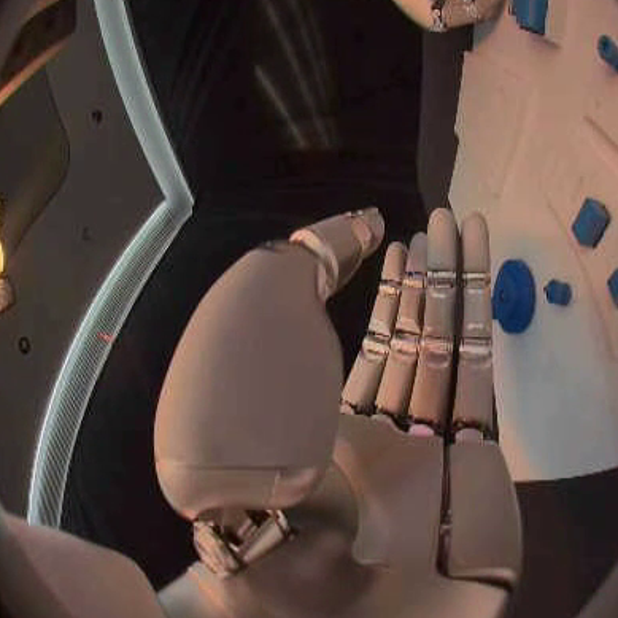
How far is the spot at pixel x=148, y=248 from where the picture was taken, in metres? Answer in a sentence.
In camera coordinates, the spot at pixel x=148, y=248 has a depth of 1.200 m.
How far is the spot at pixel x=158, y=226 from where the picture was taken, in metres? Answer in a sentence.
In camera coordinates, the spot at pixel x=158, y=226 has a depth of 1.237 m.
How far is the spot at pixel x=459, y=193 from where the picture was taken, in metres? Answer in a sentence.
In camera coordinates, the spot at pixel x=459, y=193 has a depth of 0.281 m.
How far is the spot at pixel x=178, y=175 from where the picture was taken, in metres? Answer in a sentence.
In camera coordinates, the spot at pixel x=178, y=175 has a depth of 1.297 m.
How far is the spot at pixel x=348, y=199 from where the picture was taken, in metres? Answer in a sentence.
In camera coordinates, the spot at pixel x=348, y=199 has a depth of 1.012 m.
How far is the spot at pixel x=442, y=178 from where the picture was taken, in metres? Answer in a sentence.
In camera coordinates, the spot at pixel x=442, y=178 has a depth of 0.356 m.
